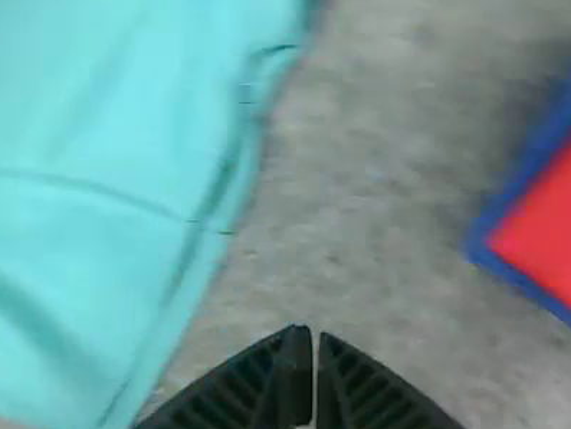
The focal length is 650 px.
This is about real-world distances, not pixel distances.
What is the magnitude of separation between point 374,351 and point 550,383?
79 mm

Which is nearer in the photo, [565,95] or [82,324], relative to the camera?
[565,95]

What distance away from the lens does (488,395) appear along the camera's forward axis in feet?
0.876

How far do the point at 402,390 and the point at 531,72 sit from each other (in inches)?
7.04

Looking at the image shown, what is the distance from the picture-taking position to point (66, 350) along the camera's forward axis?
0.262m

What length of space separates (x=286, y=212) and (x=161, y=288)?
0.057m

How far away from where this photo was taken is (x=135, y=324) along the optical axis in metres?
0.261

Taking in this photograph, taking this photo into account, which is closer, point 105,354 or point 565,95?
point 565,95

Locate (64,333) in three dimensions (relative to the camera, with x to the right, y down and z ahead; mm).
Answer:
(-85, 46, 261)

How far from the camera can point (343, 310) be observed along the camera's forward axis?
0.856 ft

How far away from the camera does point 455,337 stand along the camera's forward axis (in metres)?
0.263

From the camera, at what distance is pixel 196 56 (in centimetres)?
24.6

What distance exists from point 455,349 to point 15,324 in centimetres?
17.4

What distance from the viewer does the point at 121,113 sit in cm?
24.9

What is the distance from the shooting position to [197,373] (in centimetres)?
26.4

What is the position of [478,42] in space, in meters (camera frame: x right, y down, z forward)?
(0.073, -0.066, 0.244)

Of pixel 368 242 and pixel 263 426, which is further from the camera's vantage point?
pixel 368 242
